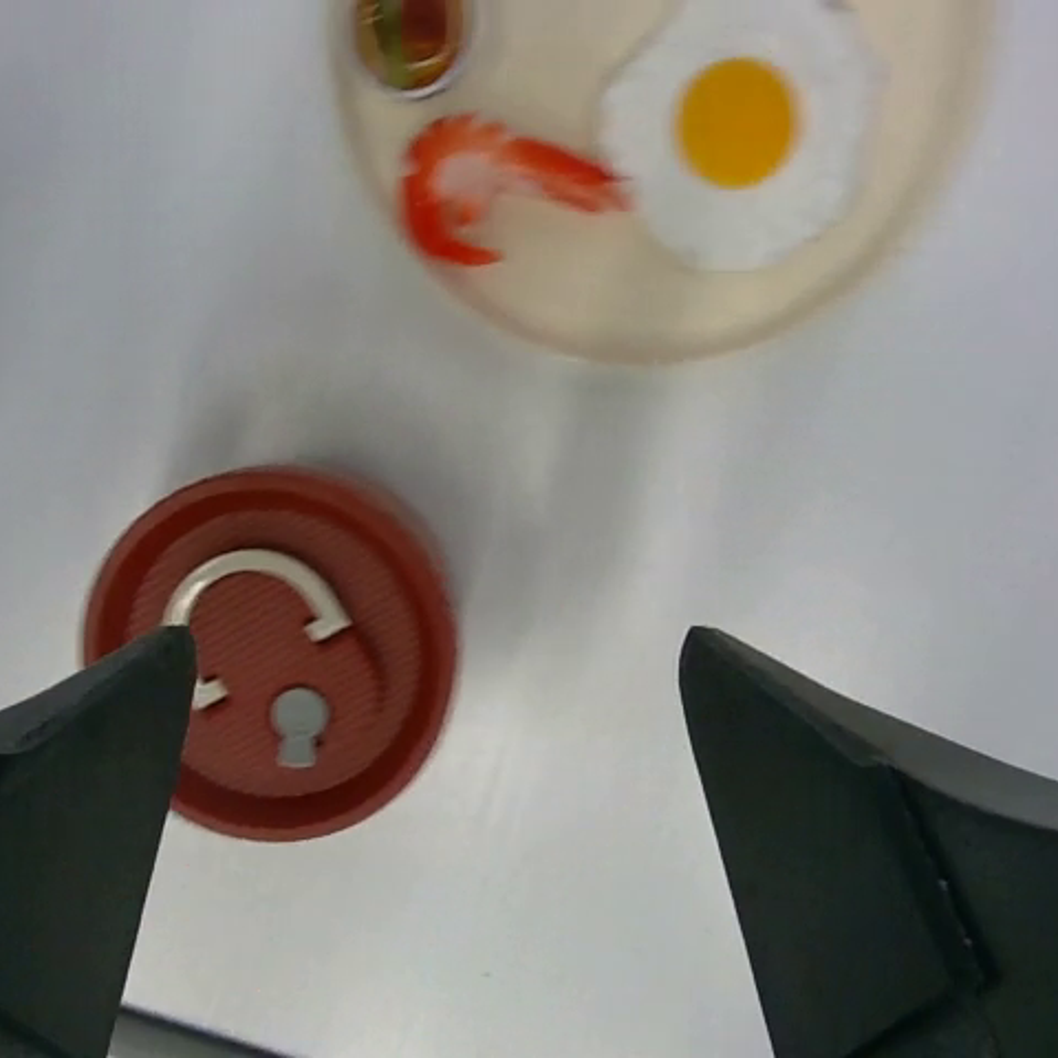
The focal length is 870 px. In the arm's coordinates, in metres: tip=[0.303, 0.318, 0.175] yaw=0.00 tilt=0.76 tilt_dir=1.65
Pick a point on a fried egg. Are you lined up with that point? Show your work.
Fried egg: pixel (737, 120)
Spot straight below the gripper: (477, 542)
Gap right in the image ≈ 0.084 m
Gap up in the image ≈ 0.137 m
Image right, in the arm's axes = (cos(yaw), sin(yaw)) = (cos(0.00), sin(0.00)) = (1.000, 0.000)
Image up, in the arm's axes = (-sin(yaw), cos(yaw)) = (0.000, 1.000)
Move = gap right × image right + gap up × image up = 0.084 × (1.000, 0.000) + 0.137 × (0.000, 1.000) = (0.084, 0.137) m
Goal = tip + move = (0.303, 0.318) + (0.084, 0.137) = (0.387, 0.455) m
Distance to move = √(0.084² + 0.137²) = 0.161 m
Lined up (within 0.02 m)? 0.161 ≥ 0.02, so no
